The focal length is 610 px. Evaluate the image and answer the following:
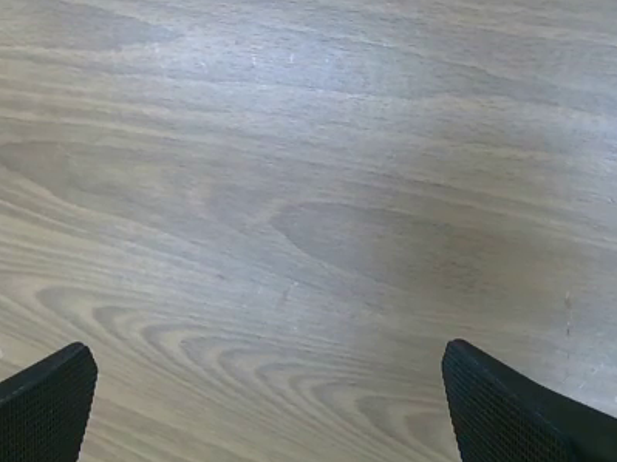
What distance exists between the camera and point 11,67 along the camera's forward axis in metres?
0.294

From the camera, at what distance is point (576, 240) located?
0.729ft

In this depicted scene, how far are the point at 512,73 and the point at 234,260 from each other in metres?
0.133

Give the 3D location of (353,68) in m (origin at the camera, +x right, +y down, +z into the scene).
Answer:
(0.017, -0.062, 0.242)

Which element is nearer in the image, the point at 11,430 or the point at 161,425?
the point at 11,430

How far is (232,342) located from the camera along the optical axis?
10.69 inches

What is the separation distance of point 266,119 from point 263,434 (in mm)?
139

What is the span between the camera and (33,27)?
0.943 feet

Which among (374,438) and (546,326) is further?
(374,438)

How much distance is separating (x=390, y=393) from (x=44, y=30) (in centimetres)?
22.7

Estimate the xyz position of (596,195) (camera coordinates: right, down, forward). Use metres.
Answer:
(0.101, -0.012, 0.219)

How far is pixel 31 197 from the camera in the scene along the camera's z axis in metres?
0.299

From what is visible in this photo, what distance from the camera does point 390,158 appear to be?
24.1 cm

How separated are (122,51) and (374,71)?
115 mm

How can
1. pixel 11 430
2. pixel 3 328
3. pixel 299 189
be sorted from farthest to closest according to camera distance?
1. pixel 3 328
2. pixel 299 189
3. pixel 11 430

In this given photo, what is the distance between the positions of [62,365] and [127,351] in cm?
16.9

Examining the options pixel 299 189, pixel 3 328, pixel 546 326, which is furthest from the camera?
pixel 3 328

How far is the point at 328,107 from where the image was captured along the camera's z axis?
0.246 metres

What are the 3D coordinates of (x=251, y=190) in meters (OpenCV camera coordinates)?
(-0.024, -0.017, 0.261)

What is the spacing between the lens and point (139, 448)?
29.5cm

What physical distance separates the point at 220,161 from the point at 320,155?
0.045 meters

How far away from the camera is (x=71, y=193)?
29.1cm
